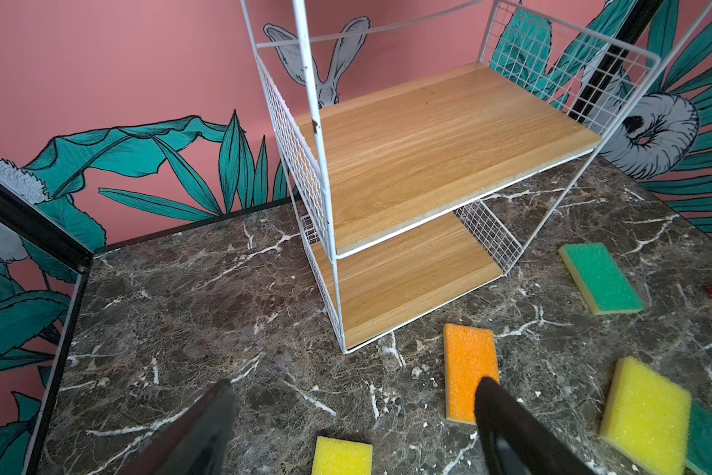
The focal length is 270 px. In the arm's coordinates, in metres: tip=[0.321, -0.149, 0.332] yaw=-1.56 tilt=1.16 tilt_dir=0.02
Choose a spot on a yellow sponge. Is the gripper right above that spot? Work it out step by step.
Yellow sponge: at (342, 458)
Going straight down, the gripper lands at: (355, 454)
Gap right in the image ≈ -0.015 m
Gap up in the image ≈ -0.004 m
Image right, in the arm's axes = (cos(yaw), sin(yaw)) = (cos(-1.56), sin(-1.56)) = (0.011, -1.000)
Image up, in the arm's axes = (-sin(yaw), cos(yaw)) = (1.000, 0.011)
Move = gap right × image right + gap up × image up = -0.015 × (0.011, -1.000) + (-0.004) × (1.000, 0.011) = (-0.004, 0.015) m
New position = tip + move = (0.321, -0.149) + (-0.004, 0.015) = (0.317, -0.134) m
Length of the move = √((-0.004)² + 0.015²) = 0.016 m
Lined up (within 0.02 m)? 0.016 < 0.02, so yes
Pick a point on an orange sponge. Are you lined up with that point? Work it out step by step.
Orange sponge: at (469, 343)
Going straight down, the gripper lands at: (355, 454)
Gap right in the image ≈ 0.167 m
Gap up in the image ≈ 0.118 m
Image right, in the arm's axes = (cos(yaw), sin(yaw)) = (cos(-1.56), sin(-1.56)) = (0.011, -1.000)
Image up, in the arm's axes = (-sin(yaw), cos(yaw)) = (1.000, 0.011)
Move = gap right × image right + gap up × image up = 0.167 × (0.011, -1.000) + 0.118 × (1.000, 0.011) = (0.120, -0.166) m
New position = tip + move = (0.321, -0.149) + (0.120, -0.166) = (0.441, -0.315) m
Length of the move = √(0.120² + (-0.166)²) = 0.205 m
Lined up (within 0.02 m)? 0.205 ≥ 0.02, so no
